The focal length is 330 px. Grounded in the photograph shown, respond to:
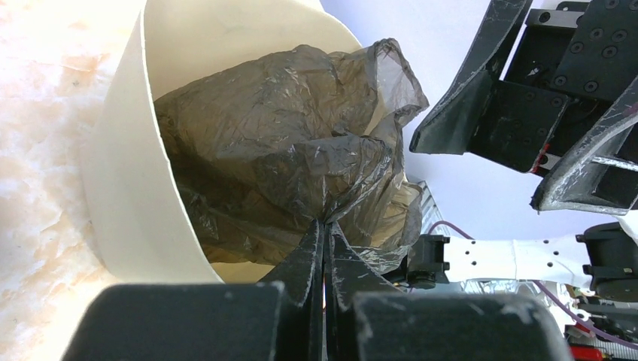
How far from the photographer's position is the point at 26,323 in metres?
0.291

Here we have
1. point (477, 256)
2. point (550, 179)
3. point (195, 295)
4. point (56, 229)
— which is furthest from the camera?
point (477, 256)

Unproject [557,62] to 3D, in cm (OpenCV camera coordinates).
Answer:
(14.0, -7.1, 19.3)

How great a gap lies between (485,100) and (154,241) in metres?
0.223

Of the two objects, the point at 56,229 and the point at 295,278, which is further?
the point at 56,229

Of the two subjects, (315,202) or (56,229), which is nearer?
(315,202)

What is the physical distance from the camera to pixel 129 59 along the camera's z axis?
0.567ft

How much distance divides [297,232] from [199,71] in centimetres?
18.9

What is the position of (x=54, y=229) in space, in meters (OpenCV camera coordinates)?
(-0.269, 0.049, 0.320)

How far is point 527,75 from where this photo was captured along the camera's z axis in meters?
0.205

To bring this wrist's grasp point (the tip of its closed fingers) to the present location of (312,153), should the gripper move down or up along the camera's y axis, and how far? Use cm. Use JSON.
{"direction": "up", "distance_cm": 3.2}

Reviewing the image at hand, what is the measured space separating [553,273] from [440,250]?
158 millimetres

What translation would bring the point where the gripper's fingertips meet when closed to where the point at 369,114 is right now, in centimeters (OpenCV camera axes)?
(2.5, -5.5, 2.9)

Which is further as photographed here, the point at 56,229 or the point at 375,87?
the point at 56,229

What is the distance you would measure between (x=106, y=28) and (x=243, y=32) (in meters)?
0.259

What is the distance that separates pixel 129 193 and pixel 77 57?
27.4 cm

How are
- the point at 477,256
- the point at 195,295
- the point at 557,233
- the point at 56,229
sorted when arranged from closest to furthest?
the point at 195,295
the point at 56,229
the point at 477,256
the point at 557,233

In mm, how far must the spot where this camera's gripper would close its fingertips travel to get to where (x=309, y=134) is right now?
54

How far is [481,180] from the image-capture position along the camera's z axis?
0.788m

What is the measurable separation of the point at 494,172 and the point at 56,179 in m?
0.806

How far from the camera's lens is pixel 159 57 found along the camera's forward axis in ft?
0.767

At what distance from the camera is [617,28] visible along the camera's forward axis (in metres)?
0.166

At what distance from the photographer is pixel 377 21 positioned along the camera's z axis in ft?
2.498

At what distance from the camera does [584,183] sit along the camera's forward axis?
0.148 meters

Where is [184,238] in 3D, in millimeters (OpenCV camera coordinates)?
(-68, 28, 158)

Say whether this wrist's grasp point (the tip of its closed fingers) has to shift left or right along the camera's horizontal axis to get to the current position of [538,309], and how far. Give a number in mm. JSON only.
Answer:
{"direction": "right", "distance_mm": 21}

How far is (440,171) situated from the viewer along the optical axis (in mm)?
840
